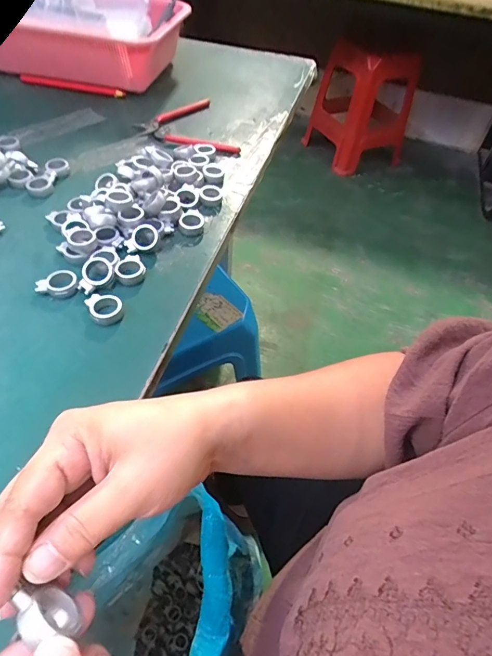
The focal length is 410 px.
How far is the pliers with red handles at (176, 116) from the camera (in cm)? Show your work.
Edge pixels: (135, 127), (239, 147)
Real size across the line of sight ≈ 14.1 cm
Size in pixels = √((239 − 135)² + (147 − 127)²) = 106 px
Depth = focal length × real size / size in pixels = 410 × 14.1 / 106 = 54.5 cm
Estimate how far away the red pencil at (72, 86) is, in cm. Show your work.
Edge pixels: (19, 77), (126, 95)
Real size across the line of sight ≈ 16.1 cm
Size in pixels = √((126 − 19)² + (95 − 77)²) = 109 px
Depth = focal length × real size / size in pixels = 410 × 16.1 / 109 = 60.6 cm
